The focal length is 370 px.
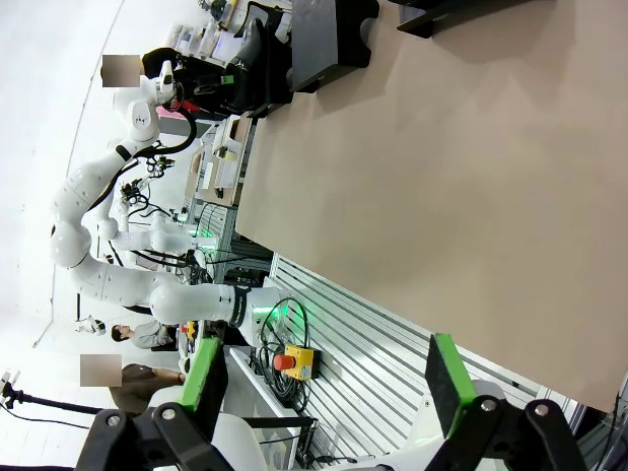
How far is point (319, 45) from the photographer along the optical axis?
0.648 meters

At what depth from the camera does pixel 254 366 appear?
1.168 meters

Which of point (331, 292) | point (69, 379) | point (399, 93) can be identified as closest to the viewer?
point (399, 93)

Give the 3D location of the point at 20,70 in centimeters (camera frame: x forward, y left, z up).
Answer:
(356.7, 408.3, 233.3)

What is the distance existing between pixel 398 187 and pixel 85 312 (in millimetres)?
4816

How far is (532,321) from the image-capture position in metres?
0.285

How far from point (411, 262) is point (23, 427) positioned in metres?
3.600

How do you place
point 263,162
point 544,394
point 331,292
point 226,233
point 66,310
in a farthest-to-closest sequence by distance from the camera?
point 66,310 > point 226,233 > point 263,162 > point 331,292 > point 544,394

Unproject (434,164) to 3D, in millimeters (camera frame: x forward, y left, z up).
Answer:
(438, -151, 89)

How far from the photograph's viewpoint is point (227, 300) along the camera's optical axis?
1037 millimetres

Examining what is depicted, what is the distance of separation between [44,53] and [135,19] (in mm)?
1429

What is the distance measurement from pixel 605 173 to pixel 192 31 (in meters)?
5.749

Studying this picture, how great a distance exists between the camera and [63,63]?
386.9cm

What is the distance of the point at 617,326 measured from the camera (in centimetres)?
20.9

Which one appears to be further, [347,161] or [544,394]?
[347,161]

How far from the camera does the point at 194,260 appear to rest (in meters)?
2.261

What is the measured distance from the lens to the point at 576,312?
0.246 m

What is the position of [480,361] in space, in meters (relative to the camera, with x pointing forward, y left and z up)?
(0.464, -0.236, -0.178)

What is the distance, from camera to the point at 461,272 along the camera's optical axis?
373 millimetres

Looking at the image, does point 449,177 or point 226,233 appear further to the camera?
point 226,233

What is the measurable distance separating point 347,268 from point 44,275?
5.186m

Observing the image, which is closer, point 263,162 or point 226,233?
point 263,162

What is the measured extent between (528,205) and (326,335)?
2.092 ft
